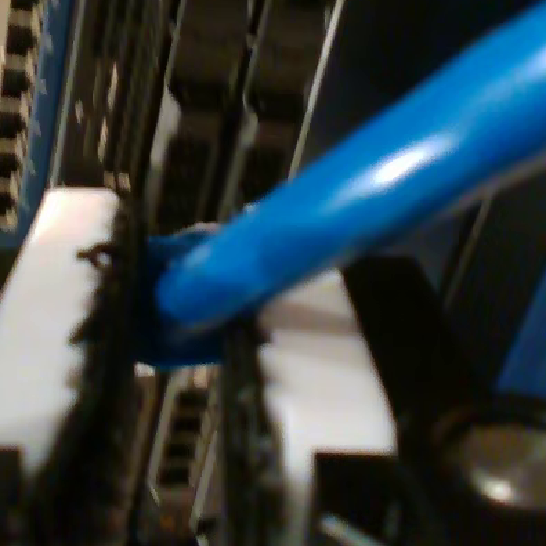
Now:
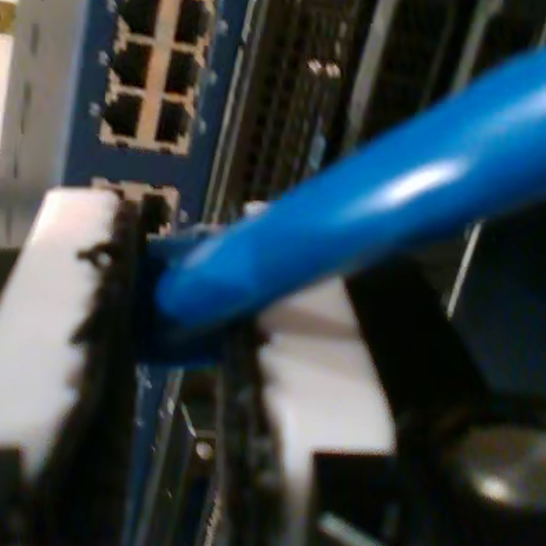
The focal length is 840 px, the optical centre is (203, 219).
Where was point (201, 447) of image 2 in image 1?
hidden
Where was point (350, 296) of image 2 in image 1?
on the gripper
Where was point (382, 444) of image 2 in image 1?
on the gripper
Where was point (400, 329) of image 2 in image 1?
on the gripper
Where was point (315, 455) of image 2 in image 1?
on the gripper
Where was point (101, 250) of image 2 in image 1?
on the gripper
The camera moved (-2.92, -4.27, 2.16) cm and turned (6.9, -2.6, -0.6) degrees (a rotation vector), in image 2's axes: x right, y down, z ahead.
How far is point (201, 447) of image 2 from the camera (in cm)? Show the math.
Same point in image 1: hidden, so can't triangulate
Depth by eye ≈ 23.8 cm
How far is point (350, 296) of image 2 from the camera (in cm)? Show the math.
Same point in image 1: it moves with the camera, so can't triangulate
Depth by eye ≈ 8.4 cm
